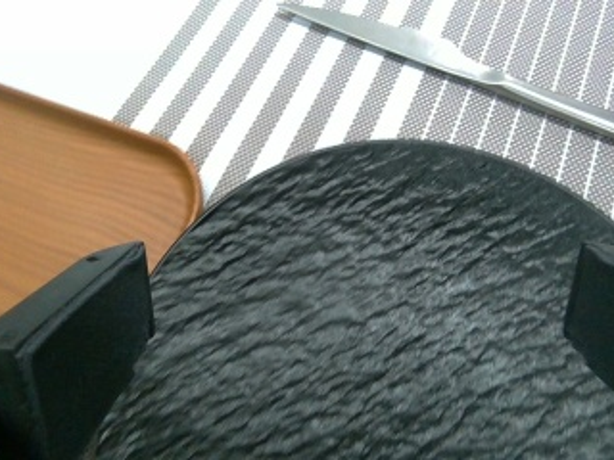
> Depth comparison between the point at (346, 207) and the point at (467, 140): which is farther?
The point at (467, 140) is further.
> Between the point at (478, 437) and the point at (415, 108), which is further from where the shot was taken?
The point at (415, 108) is further.
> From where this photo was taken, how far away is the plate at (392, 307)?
It's roughly 157 mm from the lens.
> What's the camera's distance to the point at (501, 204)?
Estimated at 162 mm.
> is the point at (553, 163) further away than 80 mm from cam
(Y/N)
Y
